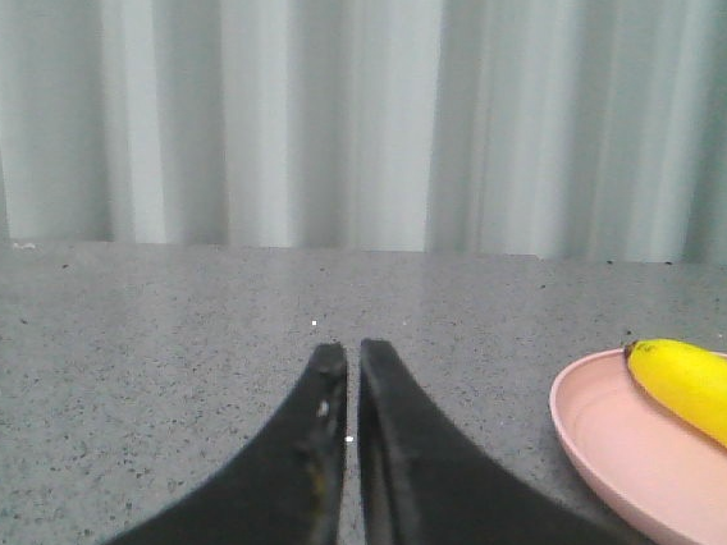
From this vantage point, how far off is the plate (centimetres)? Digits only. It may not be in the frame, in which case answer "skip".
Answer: 36.0
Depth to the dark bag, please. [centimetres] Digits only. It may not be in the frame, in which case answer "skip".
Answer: skip
